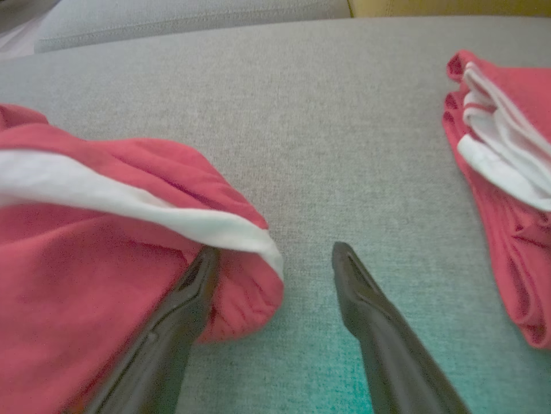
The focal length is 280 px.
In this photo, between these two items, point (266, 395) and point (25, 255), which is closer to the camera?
point (25, 255)

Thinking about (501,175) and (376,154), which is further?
(376,154)

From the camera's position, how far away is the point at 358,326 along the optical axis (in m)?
0.077

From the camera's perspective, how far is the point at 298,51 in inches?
9.46

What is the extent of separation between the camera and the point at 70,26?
46.4 cm

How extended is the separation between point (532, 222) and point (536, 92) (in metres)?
0.079

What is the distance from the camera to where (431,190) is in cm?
14.2

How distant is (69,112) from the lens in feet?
0.687

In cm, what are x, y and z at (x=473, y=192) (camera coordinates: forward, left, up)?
(13.5, -9.4, 0.7)

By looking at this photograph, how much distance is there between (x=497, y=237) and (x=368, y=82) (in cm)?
13.1

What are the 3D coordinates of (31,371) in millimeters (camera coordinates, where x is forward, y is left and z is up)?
(68, 64, -43)

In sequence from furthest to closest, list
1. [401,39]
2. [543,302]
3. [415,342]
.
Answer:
1. [401,39]
2. [543,302]
3. [415,342]

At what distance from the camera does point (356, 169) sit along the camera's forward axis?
0.152 metres

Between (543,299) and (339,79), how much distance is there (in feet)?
0.564

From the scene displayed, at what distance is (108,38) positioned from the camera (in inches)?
18.03

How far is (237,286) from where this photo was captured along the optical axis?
0.103 m

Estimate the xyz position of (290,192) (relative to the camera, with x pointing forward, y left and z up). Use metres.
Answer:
(0.146, -0.008, 0.007)

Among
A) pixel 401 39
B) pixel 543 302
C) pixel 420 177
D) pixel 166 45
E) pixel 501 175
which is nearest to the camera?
pixel 543 302

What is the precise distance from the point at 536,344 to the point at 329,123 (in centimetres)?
14.1

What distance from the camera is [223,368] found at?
10.3 centimetres

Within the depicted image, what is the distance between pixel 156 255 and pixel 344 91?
16.3 centimetres

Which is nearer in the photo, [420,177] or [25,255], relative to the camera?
[25,255]
